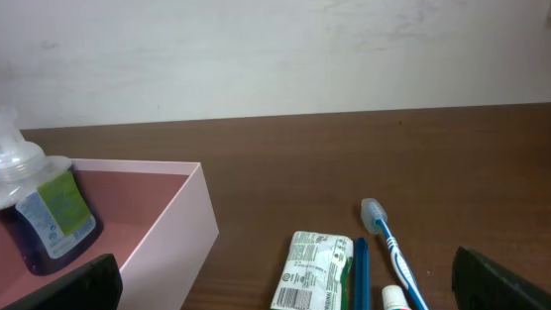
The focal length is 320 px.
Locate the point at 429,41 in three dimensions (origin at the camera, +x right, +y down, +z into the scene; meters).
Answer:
(0.257, -0.190, 0.533)

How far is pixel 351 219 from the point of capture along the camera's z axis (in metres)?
0.356

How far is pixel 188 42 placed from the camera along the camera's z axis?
57.9 cm

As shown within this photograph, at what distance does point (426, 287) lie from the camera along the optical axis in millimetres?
273

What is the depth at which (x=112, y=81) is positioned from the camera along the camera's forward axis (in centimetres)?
63.9

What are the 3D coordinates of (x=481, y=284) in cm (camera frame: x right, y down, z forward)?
(4.9, 3.1, 7.6)

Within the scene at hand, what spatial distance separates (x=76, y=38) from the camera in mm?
599

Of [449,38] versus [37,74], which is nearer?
[449,38]

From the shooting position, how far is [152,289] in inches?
9.15

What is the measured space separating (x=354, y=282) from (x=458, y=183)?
0.209 meters

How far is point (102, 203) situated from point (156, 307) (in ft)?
0.604

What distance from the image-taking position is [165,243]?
250 mm

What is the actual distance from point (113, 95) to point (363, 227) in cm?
56.4

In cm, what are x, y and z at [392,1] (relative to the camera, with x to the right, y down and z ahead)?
(18.7, -24.5, 50.9)

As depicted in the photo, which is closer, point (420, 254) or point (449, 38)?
point (420, 254)

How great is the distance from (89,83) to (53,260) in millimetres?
438

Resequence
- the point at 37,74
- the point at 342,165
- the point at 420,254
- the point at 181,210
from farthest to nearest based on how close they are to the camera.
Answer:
the point at 37,74 → the point at 342,165 → the point at 420,254 → the point at 181,210

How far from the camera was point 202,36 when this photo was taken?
57.1 centimetres

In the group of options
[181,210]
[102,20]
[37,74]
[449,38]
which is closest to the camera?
[181,210]

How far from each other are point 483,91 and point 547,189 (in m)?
0.257

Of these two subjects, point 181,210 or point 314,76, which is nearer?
point 181,210

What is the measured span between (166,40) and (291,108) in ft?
0.861

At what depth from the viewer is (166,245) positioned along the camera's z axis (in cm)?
25.4
